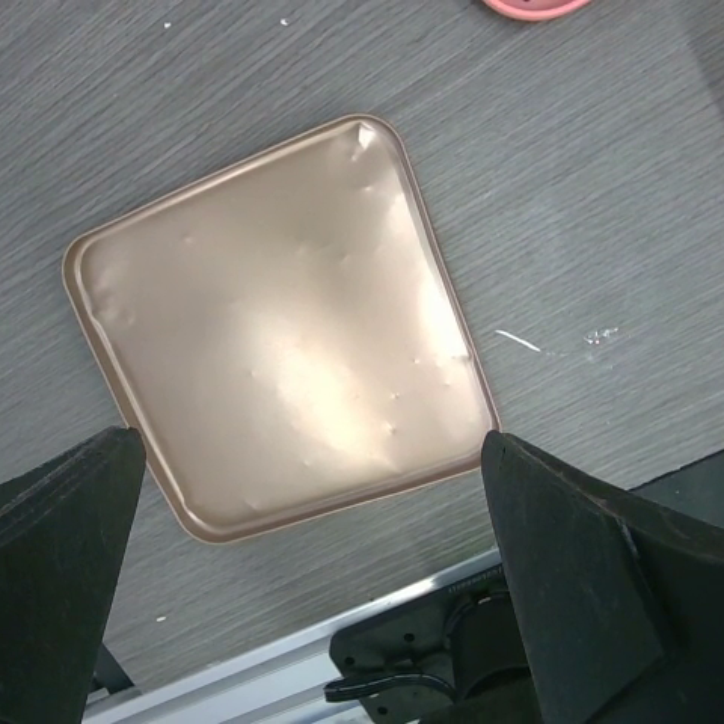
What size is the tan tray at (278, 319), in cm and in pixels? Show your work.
Actual size: about 18.8 cm
Opposite edges: (218, 173), (343, 506)
Size in the image = sqrt((343 - 218)^2 + (506 - 173)^2) = 356 px
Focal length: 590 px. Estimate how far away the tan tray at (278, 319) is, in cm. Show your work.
Distance = focal length * actual size / size in the image = 590 * 18.8 / 356 = 31.2 cm
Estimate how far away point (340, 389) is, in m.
0.31
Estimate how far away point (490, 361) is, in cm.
30.0
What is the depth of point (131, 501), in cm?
14.0
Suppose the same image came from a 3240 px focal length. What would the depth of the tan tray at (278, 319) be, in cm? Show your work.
Distance = focal length * actual size / size in the image = 3240 * 18.8 / 356 = 171.1 cm
